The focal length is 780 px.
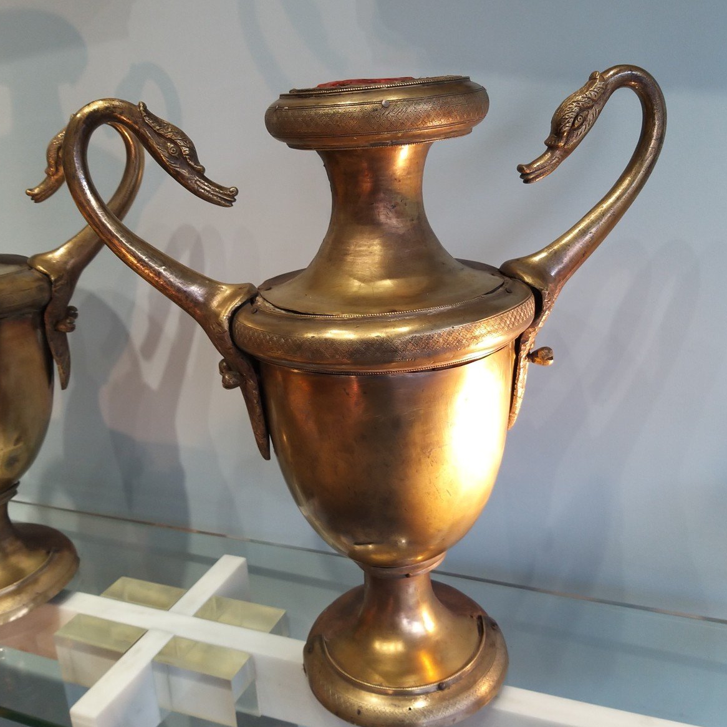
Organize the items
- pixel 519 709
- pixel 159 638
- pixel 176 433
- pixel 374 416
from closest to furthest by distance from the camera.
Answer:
pixel 374 416 → pixel 519 709 → pixel 159 638 → pixel 176 433

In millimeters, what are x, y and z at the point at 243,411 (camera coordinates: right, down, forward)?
(-152, 60, 993)

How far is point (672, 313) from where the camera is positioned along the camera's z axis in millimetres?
788

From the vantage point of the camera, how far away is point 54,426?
3.75 feet

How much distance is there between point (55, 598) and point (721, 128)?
0.86 meters

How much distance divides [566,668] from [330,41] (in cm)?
68

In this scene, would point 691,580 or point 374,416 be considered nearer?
point 374,416

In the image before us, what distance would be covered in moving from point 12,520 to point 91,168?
509 mm

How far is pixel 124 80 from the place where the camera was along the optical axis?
3.01ft

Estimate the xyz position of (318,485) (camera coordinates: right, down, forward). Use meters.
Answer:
(-0.04, 0.10, 0.63)

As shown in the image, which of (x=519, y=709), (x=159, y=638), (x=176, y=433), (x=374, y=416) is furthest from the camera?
(x=176, y=433)

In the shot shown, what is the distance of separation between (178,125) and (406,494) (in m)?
0.54

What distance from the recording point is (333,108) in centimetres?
56

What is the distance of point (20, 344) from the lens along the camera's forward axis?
811 mm

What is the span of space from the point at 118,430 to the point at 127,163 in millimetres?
416

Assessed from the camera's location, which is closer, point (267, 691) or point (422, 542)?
point (422, 542)

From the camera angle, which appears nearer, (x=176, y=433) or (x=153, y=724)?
(x=153, y=724)

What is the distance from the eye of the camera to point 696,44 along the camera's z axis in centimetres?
70

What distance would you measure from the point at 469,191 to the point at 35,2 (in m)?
0.57

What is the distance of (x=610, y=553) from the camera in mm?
887

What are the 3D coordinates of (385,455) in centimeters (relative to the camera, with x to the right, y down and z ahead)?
(2, 7, 59)

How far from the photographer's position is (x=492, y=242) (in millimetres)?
820

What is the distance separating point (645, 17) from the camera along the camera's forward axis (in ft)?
2.32
